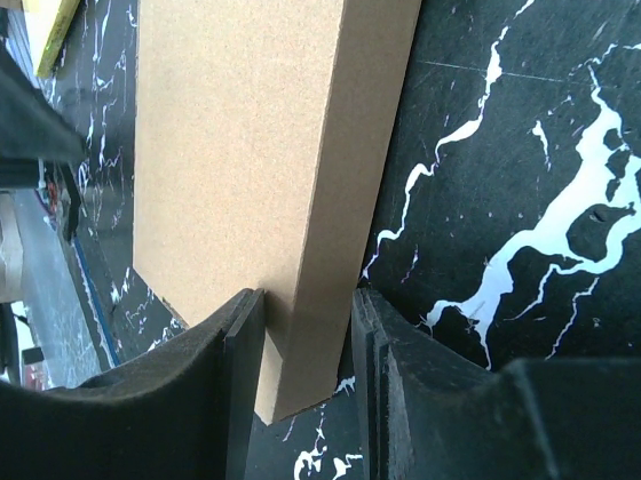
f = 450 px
**what's the real distance the surface at column 284, row 165 to the surface at column 441, row 386
Give it in meters. Roughly is fine.**
distance from the surface at column 284, row 165 to the surface at column 441, row 386 is roughly 0.09 metres

**the depth at the surface at column 460, row 95? Give it in meters. Roughly is fine.**
The camera sees the surface at column 460, row 95 at a depth of 0.12 metres.

**Do you think the surface at column 243, row 295 or the surface at column 441, row 386 is closer to the camera?**
Looking at the surface at column 243, row 295 and the surface at column 441, row 386, the camera sits closer to the surface at column 441, row 386.

**In this picture, how far from the camera is the surface at column 425, row 0? Give it in meters. Roughly is fine.**
From the lens, the surface at column 425, row 0 is about 0.12 metres away.

**Verify: the surface at column 309, row 57 has smaller depth from the camera than the surface at column 113, row 105. Answer yes or no.**
Yes

**Looking at this photo, what's the depth of the surface at column 284, row 165? Give it in meters. Roughly is fine.**
The camera is separated from the surface at column 284, row 165 by 0.13 metres.

